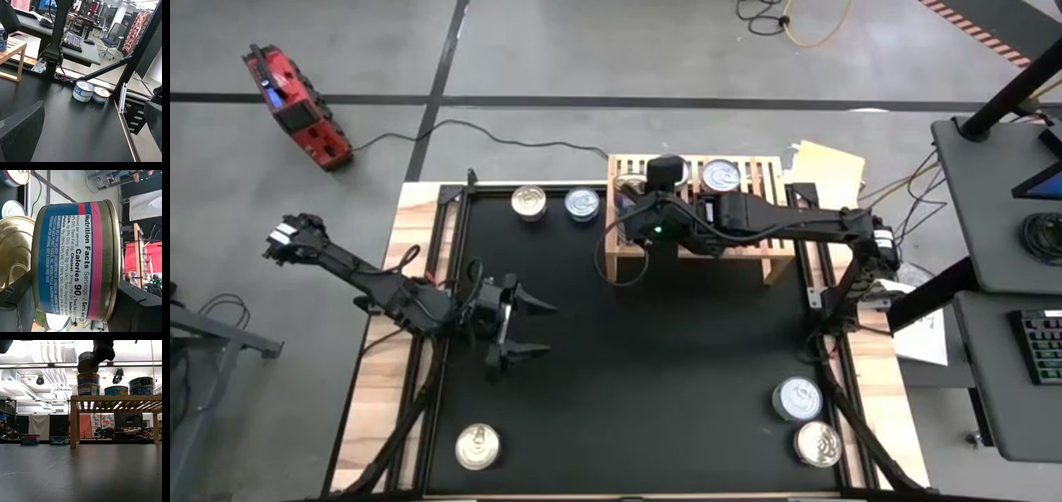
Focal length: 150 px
I wonder if pixel (19, 238) is further away from the camera than the can at (77, 260). (Y/N)

Y

Give the depth of pixel (146, 265) relative to the camera. Answer in millimeters.

2930 millimetres

Pixel (115, 304) or pixel (40, 193): which one is nearer the camera?

pixel (115, 304)

For the log: distance between the can at (77, 260) and pixel (115, 304), in millimeters?

30 millimetres

Determine whether pixel (80, 252) is located at a distance greater than 200 millimetres from the camera. (Y/N)

N

